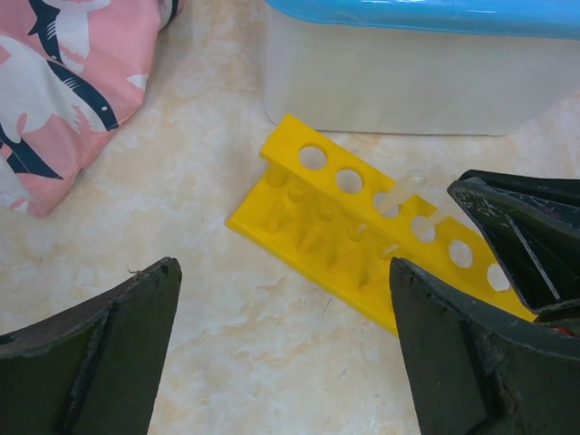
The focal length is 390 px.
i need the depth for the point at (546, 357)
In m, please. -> 0.062 metres
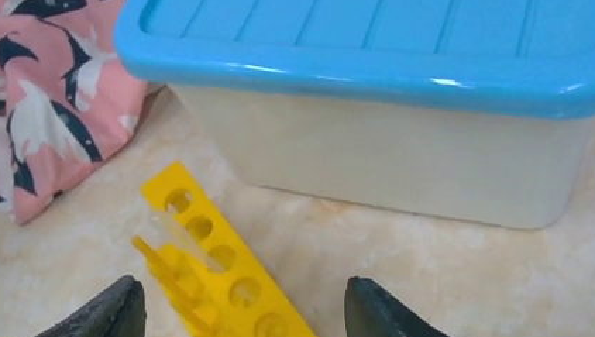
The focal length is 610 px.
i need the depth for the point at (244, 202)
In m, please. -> 0.542 metres
